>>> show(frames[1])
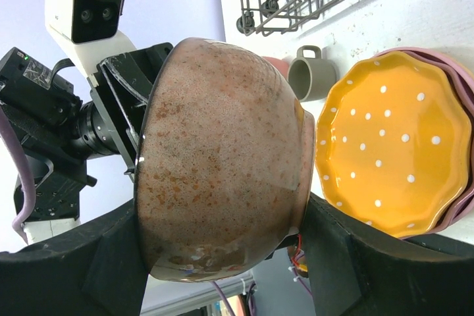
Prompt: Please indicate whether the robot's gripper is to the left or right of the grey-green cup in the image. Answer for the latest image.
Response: left

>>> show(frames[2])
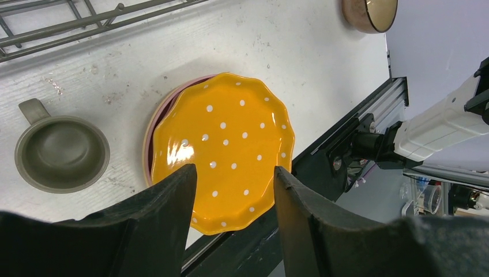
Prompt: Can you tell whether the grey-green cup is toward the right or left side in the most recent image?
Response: left

